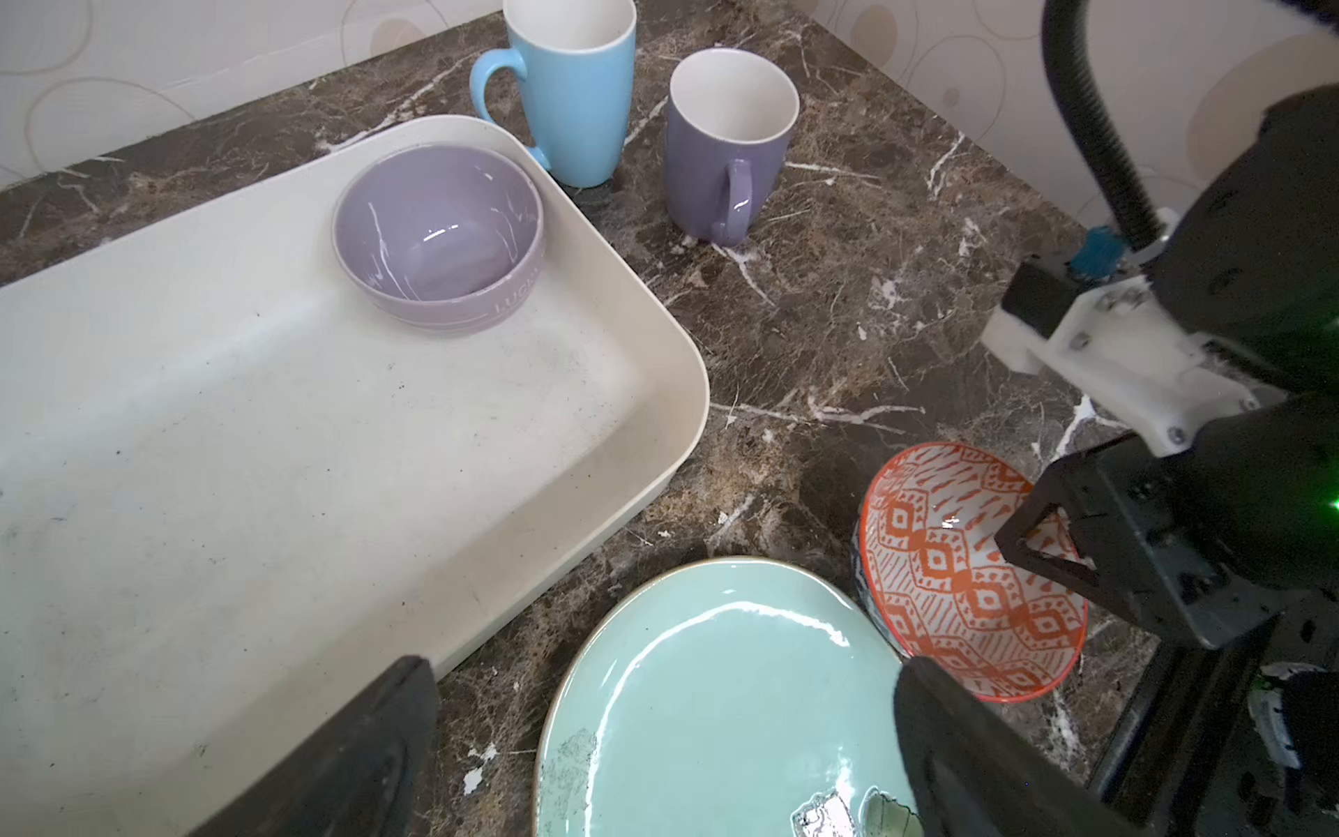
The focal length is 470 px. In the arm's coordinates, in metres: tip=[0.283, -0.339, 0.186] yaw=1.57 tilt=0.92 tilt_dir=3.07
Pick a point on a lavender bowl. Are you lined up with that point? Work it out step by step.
Lavender bowl: at (439, 219)
Going straight down, the gripper lands at: (629, 674)
Error right in the image ≈ -0.130 m
Error up in the image ≈ 0.246 m
Image right, in the arm's axes = (cos(yaw), sin(yaw)) = (cos(1.57), sin(1.57)) = (0.001, 1.000)
Image up, in the arm's axes = (-sin(yaw), cos(yaw)) = (-1.000, 0.001)
Move = error right × image right + error up × image up = -0.130 × (0.001, 1.000) + 0.246 × (-1.000, 0.001) = (-0.246, -0.130) m
Target = tip + move = (0.283, -0.339) + (-0.246, -0.130) = (0.037, -0.469) m
Length of the move = √((-0.246)² + (-0.130)²) = 0.278 m
Lined up (within 0.02 m)? 0.278 ≥ 0.02, so no
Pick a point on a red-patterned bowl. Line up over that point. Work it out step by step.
Red-patterned bowl: at (969, 612)
Going straight down, the gripper lands at: (629, 674)
Error right in the image ≈ 0.183 m
Error up in the image ≈ 0.027 m
Image right, in the arm's axes = (cos(yaw), sin(yaw)) = (cos(1.57), sin(1.57)) = (0.001, 1.000)
Image up, in the arm's axes = (-sin(yaw), cos(yaw)) = (-1.000, 0.001)
Move = error right × image right + error up × image up = 0.183 × (0.001, 1.000) + 0.027 × (-1.000, 0.001) = (-0.027, 0.183) m
Target = tip + move = (0.283, -0.339) + (-0.027, 0.183) = (0.256, -0.156) m
Length of the move = √((-0.027)² + 0.183²) = 0.185 m
Lined up before the move (within 0.02 m)? 0.185 ≥ 0.02, so no
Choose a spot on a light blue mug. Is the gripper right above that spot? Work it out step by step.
Light blue mug: at (565, 106)
Going straight down, the gripper lands at: (629, 674)
Error right in the image ≈ -0.053 m
Error up in the image ≈ 0.311 m
Image right, in the arm's axes = (cos(yaw), sin(yaw)) = (cos(1.57), sin(1.57)) = (0.001, 1.000)
Image up, in the arm's axes = (-sin(yaw), cos(yaw)) = (-1.000, 0.001)
Move = error right × image right + error up × image up = -0.053 × (0.001, 1.000) + 0.311 × (-1.000, 0.001) = (-0.311, -0.053) m
Target = tip + move = (0.283, -0.339) + (-0.311, -0.053) = (-0.028, -0.392) m
Length of the move = √((-0.311)² + (-0.053)²) = 0.315 m
Lined up (within 0.02 m)? 0.315 ≥ 0.02, so no
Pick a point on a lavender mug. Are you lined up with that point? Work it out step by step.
Lavender mug: at (732, 94)
Going straight down, the gripper lands at: (629, 674)
Error right in the image ≈ 0.062 m
Error up in the image ≈ 0.349 m
Image right, in the arm's axes = (cos(yaw), sin(yaw)) = (cos(1.57), sin(1.57)) = (0.001, 1.000)
Image up, in the arm's axes = (-sin(yaw), cos(yaw)) = (-1.000, 0.001)
Move = error right × image right + error up × image up = 0.062 × (0.001, 1.000) + 0.349 × (-1.000, 0.001) = (-0.349, 0.062) m
Target = tip + move = (0.283, -0.339) + (-0.349, 0.062) = (-0.066, -0.277) m
Length of the move = √((-0.349)² + 0.062²) = 0.354 m
Lined up (within 0.02 m)? 0.354 ≥ 0.02, so no
